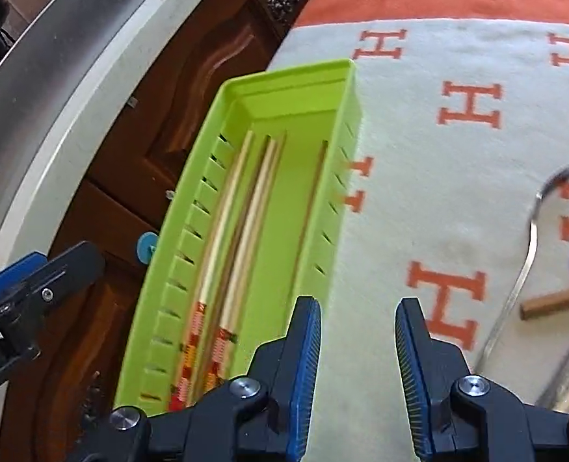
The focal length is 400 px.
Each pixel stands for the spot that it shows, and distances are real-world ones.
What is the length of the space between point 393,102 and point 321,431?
237mm

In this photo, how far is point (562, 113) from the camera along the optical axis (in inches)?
8.50

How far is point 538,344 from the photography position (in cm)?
17.2

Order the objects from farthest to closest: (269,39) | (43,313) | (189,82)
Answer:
(269,39)
(189,82)
(43,313)

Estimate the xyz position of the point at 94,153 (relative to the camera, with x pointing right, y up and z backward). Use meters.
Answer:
(-0.184, 0.070, -0.346)

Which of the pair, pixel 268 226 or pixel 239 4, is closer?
pixel 268 226

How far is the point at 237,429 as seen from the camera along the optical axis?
0.07 metres

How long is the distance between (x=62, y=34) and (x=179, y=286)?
29.6cm

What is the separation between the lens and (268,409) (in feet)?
0.26

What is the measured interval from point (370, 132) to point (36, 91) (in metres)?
0.33

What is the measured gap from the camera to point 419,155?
256 mm

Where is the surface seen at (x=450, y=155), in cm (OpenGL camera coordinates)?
(10.9, 5.0, -24.5)

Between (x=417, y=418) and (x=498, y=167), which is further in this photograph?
(x=498, y=167)

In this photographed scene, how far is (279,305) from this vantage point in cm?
25.3

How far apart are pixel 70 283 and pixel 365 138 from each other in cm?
21.9

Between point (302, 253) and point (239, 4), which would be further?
point (239, 4)

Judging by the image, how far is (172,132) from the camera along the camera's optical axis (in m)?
0.46

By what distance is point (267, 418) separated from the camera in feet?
0.25

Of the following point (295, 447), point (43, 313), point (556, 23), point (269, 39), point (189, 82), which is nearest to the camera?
point (295, 447)

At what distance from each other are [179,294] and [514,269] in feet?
0.72

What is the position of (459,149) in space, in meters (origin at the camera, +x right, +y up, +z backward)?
(0.116, 0.055, -0.243)

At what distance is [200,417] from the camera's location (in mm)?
73

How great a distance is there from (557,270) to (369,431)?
138 millimetres
